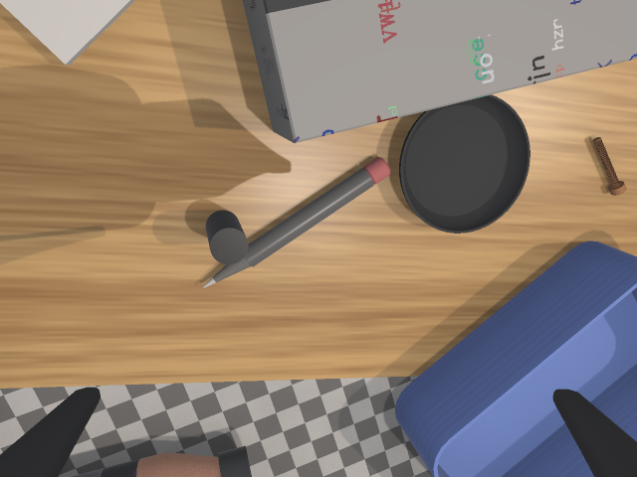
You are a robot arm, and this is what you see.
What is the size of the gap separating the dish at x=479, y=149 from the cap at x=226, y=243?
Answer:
Roughly 73 millimetres
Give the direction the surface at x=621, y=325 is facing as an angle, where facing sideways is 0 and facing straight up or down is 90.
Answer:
Roughly 90°
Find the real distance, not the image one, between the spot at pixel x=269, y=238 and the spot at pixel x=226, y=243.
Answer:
Roughly 31 millimetres
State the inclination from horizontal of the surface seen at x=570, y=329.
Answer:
Roughly 89°
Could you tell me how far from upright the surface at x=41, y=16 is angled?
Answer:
Roughly 90°
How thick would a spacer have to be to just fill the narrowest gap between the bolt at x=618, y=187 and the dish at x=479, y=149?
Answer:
Roughly 41 millimetres
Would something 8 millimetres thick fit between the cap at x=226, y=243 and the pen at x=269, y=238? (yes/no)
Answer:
No
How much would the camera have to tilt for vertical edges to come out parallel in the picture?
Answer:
Roughly 69°
